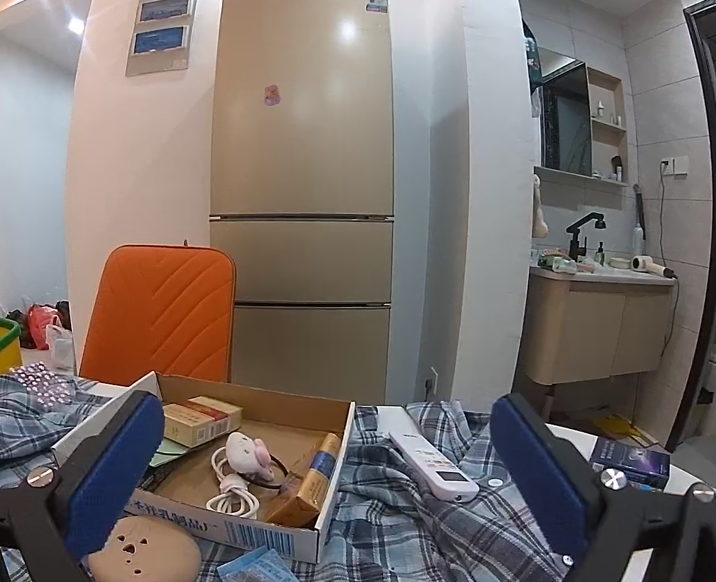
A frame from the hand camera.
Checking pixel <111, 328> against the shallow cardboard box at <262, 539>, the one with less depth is the shallow cardboard box at <262, 539>.
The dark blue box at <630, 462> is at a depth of 0.296 m.
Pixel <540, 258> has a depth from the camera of 1.303 m.
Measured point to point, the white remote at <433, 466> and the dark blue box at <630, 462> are 0.220 m apart.
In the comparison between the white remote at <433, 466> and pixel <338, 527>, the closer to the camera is pixel <338, 527>.
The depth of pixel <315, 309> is 1.102 m.
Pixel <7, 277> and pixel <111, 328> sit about 2.755 m from each other.
